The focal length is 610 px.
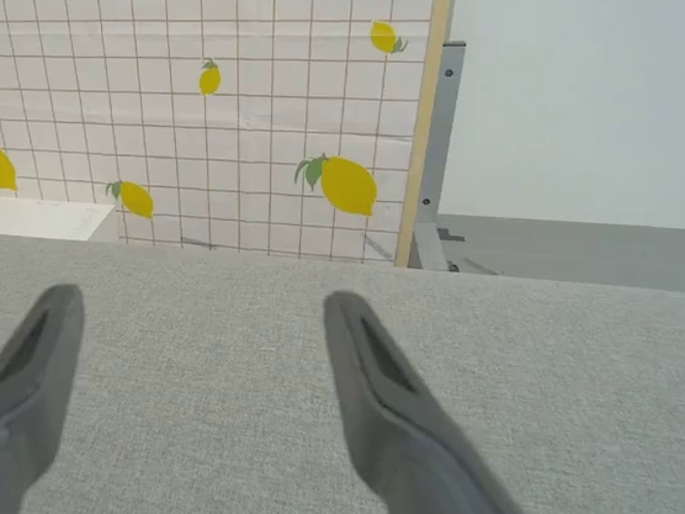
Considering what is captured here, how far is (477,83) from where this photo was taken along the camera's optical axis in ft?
3.328

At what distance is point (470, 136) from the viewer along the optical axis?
3.474 feet

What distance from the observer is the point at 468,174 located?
1.093 metres

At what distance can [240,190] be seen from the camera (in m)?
0.921

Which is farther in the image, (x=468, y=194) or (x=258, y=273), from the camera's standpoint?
(x=468, y=194)

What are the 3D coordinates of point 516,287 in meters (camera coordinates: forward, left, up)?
(0.417, -0.104, -0.019)

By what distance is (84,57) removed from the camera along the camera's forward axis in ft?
2.685

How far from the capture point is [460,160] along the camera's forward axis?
108.0 cm

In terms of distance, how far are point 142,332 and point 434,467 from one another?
0.896ft

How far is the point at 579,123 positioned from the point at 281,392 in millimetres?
886

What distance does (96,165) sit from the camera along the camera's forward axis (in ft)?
2.971

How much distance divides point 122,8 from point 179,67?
111 millimetres

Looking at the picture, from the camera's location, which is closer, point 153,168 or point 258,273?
point 258,273

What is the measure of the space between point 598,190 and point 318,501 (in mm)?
973

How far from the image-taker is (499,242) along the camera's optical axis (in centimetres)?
115.6

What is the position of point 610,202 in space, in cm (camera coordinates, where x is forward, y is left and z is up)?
(111.3, -41.7, 8.8)

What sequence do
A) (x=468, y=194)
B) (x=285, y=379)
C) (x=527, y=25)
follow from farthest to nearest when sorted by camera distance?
(x=468, y=194) → (x=527, y=25) → (x=285, y=379)

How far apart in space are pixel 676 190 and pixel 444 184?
344 millimetres

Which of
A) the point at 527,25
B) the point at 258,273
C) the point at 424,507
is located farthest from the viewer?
the point at 527,25

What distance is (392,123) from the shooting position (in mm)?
864

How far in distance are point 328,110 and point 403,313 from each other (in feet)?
1.775

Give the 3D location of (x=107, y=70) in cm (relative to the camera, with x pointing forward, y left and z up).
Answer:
(83.0, 33.5, 27.3)
